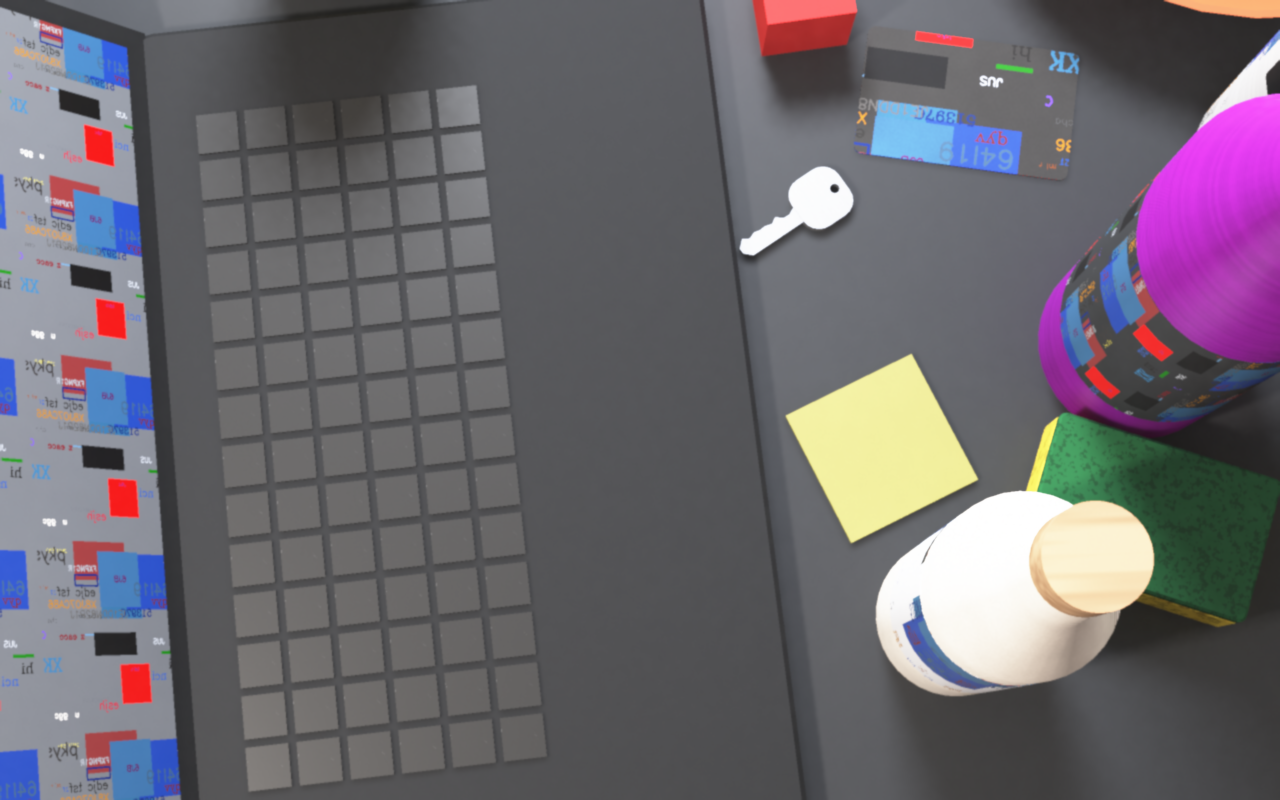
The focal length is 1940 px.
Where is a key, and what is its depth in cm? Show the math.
Pixel: (805, 209)
Opposite edges: (741, 251), (844, 183)
Size in pixels = √((844 − 741)² + (251 − 183)²) = 123 px
Physical size ≈ 5.0 cm
Distance from the camera = focal length × physical size ÷ size in pixels = 1940 × 5.0 ÷ 123 = 78.9 cm
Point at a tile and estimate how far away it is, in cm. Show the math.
Pixel: (881, 448)
Opposite edges: (850, 384), (913, 511)
Size in pixels = √((913 − 850)² + (511 − 384)²) = 142 px
Physical size ≈ 5.5 cm
Distance from the camera = focal length × physical size ÷ size in pixels = 1940 × 5.5 ÷ 142 = 75.1 cm
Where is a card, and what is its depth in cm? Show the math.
Pixel: (967, 103)
Opposite edges: (861, 89), (1072, 117)
Size in pixels = √((1072 − 861)² + (117 − 89)²) = 213 px
Physical size ≈ 8.5 cm
Distance from the camera = focal length × physical size ÷ size in pixels = 1940 × 8.5 ÷ 213 = 77.4 cm
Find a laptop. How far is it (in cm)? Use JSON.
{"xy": [380, 413], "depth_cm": 74.5}
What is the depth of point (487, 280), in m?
0.76
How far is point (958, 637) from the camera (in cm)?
60.1
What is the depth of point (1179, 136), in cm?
78.1
